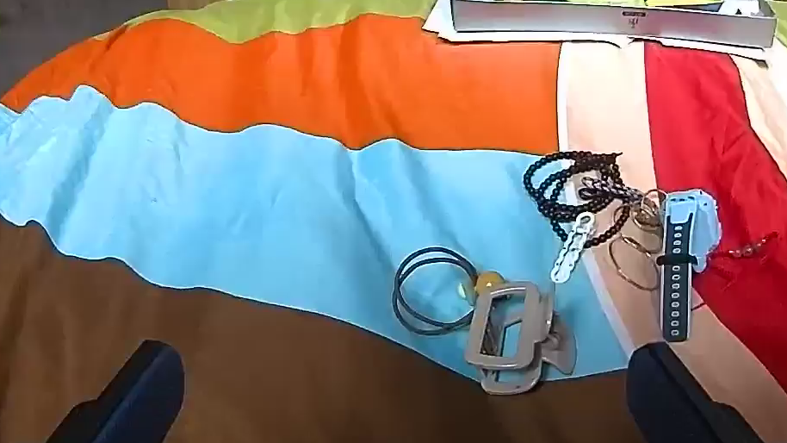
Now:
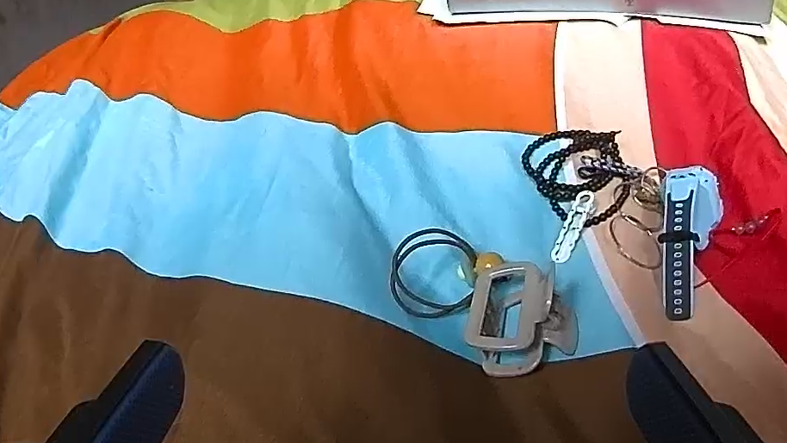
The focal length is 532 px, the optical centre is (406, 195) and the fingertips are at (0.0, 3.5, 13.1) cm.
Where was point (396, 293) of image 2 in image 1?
[398, 310]
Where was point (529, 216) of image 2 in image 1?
[530, 236]
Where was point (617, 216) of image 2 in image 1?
[617, 238]
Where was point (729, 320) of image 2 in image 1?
[726, 342]
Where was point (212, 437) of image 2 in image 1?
out of view
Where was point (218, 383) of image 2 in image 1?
[222, 395]
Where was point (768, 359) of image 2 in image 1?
[763, 381]
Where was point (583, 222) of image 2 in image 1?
[583, 243]
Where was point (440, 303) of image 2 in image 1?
[441, 321]
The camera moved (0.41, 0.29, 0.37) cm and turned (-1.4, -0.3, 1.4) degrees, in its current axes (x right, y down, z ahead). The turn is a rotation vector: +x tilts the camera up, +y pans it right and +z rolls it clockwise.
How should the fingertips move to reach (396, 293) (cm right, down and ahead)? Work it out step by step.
Match in image 1: (398, 310)
Lens distortion: small
Corrected for the turn = (398, 310) rotated by (1.4, 0.3, -1.4) degrees = (403, 297)
Parallax in x = 403 - 396 = 7 px, too small to triangulate
Depth by eye: about 30.0 cm
Right of the camera = (x - centre x) * depth / focal length = (396 - 406) * 30.0 / 532 = -0.6 cm
Down from the camera = (y - centre y) * depth / focal length = (293 - 195) * 30.0 / 532 = 5.5 cm
From the fingertips = (right, down, depth) - fingertips = (-0.6, 5.5, 30.0) - (0.0, 3.5, 13.1) = (-0.6, 2.0, 16.9) cm
Between the fingers? no
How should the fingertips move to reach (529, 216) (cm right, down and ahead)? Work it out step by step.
Match in image 1: (530, 236)
Lens distortion: small
Corrected for the turn = (530, 236) rotated by (1.4, 0.3, -1.4) degrees = (534, 220)
Parallax in x = 534 - 529 = 5 px, too small to triangulate
Depth by eye: about 36.4 cm
Right of the camera: about 8.7 cm
Down from the camera: about 1.5 cm
From the fingertips = (right, down, depth) - fingertips = (8.7, 1.5, 36.4) - (0.0, 3.5, 13.1) = (8.7, -2.0, 23.3) cm
Between the fingers? no
